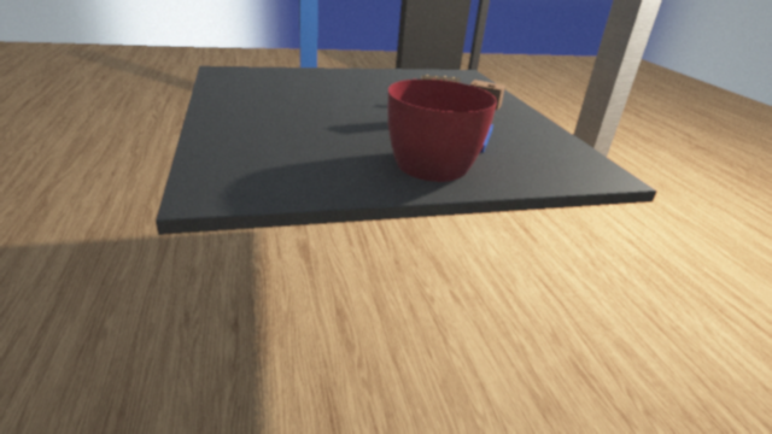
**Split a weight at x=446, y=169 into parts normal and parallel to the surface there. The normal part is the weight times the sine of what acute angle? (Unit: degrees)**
~19°.

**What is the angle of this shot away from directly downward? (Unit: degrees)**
~59°.

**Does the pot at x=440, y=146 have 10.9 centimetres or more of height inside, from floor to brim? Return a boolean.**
True

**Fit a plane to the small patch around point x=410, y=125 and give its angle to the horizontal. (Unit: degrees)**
~85°.

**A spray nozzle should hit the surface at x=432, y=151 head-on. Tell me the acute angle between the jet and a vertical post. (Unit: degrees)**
~78°.

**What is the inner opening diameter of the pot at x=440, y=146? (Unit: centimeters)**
~21.2 centimetres.

